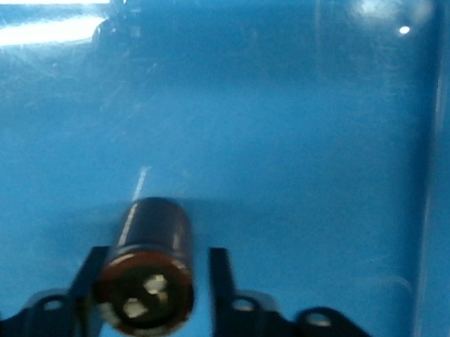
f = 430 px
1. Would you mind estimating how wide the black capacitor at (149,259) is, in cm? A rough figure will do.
roughly 3 cm
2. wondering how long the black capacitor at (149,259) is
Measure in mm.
roughly 47 mm
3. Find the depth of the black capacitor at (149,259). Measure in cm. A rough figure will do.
roughly 12 cm
